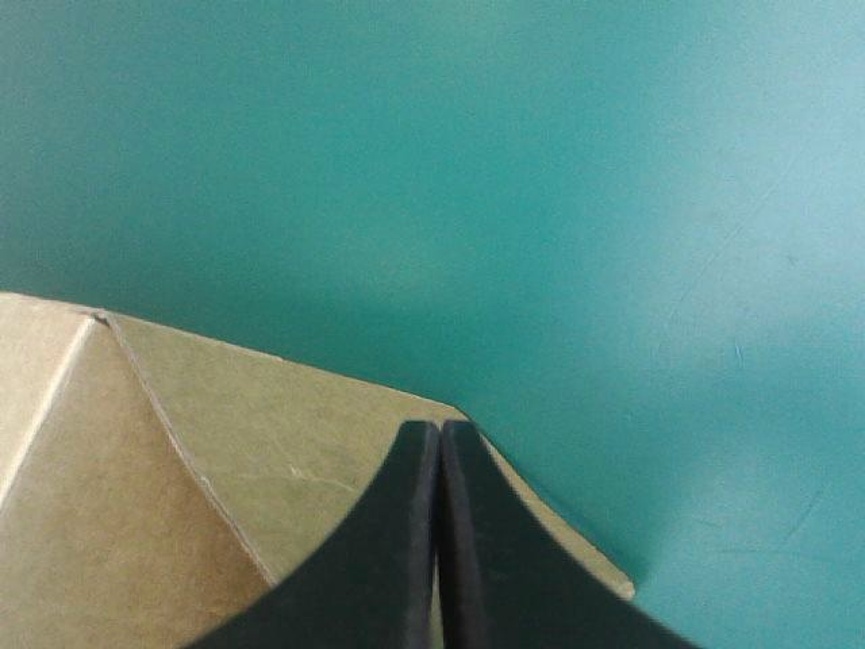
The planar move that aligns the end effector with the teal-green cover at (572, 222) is 5.7 cm right and 0.2 cm up.
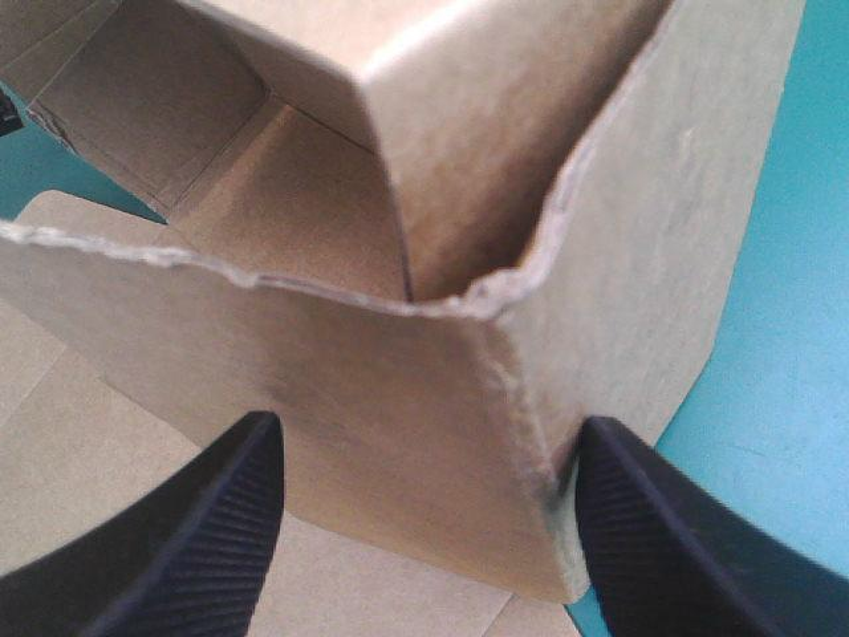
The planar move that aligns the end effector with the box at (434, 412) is 0.0 cm right and 2.1 cm up.
